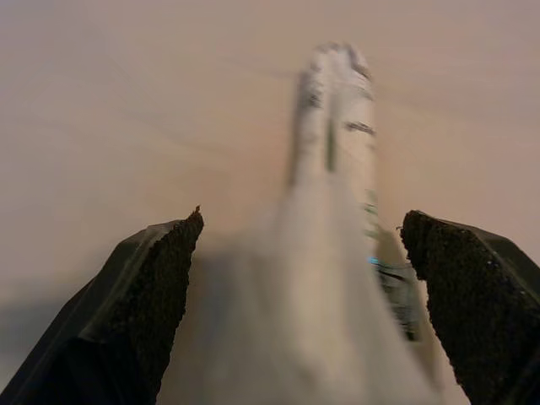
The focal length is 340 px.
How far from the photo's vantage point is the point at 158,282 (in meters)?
0.074

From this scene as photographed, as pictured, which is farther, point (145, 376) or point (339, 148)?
point (339, 148)

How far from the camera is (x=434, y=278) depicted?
0.088 m

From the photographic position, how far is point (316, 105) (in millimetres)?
130

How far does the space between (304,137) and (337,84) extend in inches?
1.13

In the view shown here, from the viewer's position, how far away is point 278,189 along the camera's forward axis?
125 millimetres

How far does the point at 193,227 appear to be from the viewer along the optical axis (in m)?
0.097

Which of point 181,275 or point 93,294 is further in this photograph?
point 181,275

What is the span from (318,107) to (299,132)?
12 mm

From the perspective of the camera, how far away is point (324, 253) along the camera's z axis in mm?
79

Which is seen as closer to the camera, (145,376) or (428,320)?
(145,376)

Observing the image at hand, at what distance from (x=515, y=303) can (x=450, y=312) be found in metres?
0.020

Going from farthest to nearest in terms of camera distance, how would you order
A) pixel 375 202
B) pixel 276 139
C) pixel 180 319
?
1. pixel 276 139
2. pixel 375 202
3. pixel 180 319

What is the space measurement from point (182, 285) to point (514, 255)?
78mm

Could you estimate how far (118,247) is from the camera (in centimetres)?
7.5

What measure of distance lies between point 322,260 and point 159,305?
0.038 m

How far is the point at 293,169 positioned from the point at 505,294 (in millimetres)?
78

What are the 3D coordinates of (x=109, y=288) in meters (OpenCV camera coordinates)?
(-0.030, 0.017, 0.063)

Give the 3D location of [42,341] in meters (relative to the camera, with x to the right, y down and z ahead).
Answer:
(-0.042, 0.026, 0.062)

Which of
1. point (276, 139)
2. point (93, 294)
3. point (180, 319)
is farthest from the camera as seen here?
point (276, 139)

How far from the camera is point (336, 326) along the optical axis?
0.072 m

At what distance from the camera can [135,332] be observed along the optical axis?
0.064 metres

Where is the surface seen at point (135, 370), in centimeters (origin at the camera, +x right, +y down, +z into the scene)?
(-2.6, 3.3, 6.4)
